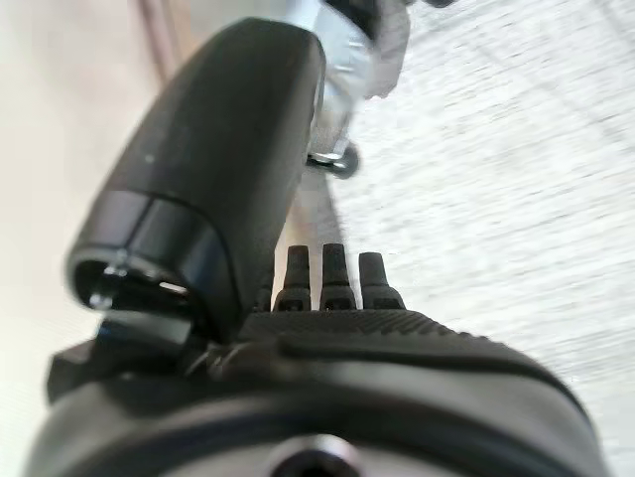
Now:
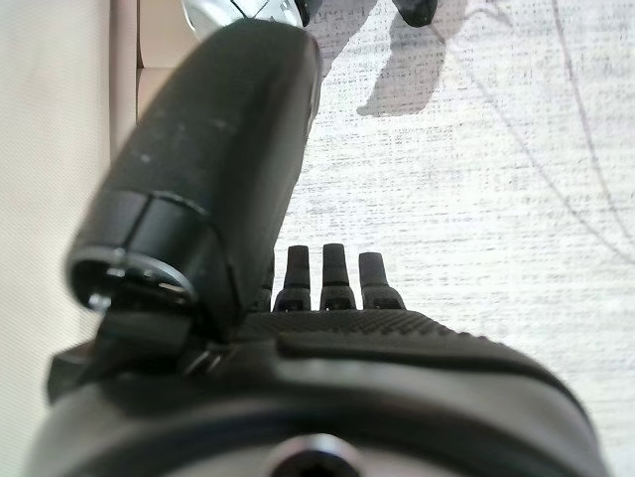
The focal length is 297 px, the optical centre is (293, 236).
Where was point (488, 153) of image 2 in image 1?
[567, 113]
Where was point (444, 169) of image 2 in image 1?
[521, 144]
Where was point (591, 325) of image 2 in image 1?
out of view
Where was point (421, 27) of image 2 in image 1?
[450, 8]
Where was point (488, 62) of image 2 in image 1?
[536, 19]
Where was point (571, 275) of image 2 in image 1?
out of view
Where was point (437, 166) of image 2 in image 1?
[512, 144]
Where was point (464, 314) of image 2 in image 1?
[593, 294]
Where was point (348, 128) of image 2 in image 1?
[401, 134]
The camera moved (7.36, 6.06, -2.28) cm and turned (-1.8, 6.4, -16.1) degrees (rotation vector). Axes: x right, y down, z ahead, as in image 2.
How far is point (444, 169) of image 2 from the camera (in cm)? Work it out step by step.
In image 1: (521, 144)
Lens distortion: small
Corrected for the turn = (521, 144) rotated by (1.8, -6.4, 16.1) degrees = (490, 199)
Shift in x = 490 - 444 = 46 px
Pixels from centre = 490 - 293 = 197 px
Depth = (focal length · move right - pixels from centre · move ahead) / shift = (297 · 7.36 - 197 · (-2.28)) / 46 = (2185.92 - (-449.16)) / 46 = 2635.08 / 46 = 57.3 cm
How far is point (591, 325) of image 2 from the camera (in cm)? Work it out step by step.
In image 1: out of view, so can't triangulate
Estimated depth ≈ 55.4 cm
